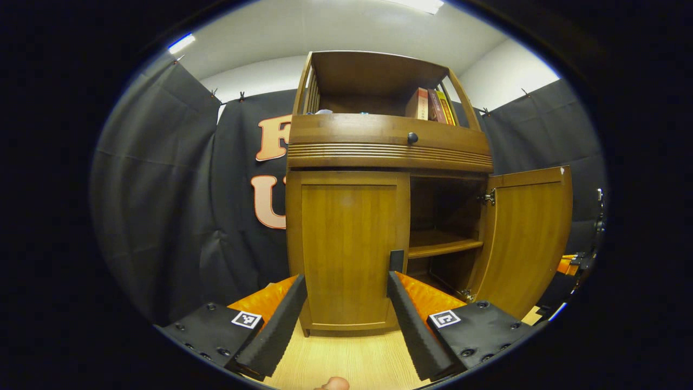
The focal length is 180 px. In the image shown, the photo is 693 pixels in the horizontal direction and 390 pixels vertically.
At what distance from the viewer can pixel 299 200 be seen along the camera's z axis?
1.205ft

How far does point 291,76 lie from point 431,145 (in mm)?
1337

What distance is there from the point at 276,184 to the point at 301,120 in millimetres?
561

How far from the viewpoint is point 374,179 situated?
377mm

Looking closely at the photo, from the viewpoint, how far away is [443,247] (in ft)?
1.357

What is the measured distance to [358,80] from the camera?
65.8 cm

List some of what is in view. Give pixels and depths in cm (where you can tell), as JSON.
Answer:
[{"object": "shelf", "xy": [441, 244], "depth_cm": 44.8}, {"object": "dark knob", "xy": [412, 137], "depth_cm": 35.7}, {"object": "wooden floor", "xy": [352, 360]}, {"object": "shoe cabinet", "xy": [390, 146], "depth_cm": 37.5}]

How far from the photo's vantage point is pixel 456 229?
0.553 meters

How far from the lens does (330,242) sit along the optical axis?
0.370m

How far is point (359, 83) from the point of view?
0.684 m

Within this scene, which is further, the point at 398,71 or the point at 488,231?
the point at 398,71

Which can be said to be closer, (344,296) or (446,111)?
(344,296)

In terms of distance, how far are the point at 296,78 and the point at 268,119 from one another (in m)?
0.546

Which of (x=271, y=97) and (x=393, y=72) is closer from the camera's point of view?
(x=393, y=72)

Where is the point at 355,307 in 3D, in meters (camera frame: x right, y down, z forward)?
(0.027, 0.324, 0.367)

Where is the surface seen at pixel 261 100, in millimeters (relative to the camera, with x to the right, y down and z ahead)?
(-587, -774, 933)

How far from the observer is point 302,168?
1.225 ft

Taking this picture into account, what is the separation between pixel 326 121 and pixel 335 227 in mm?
280
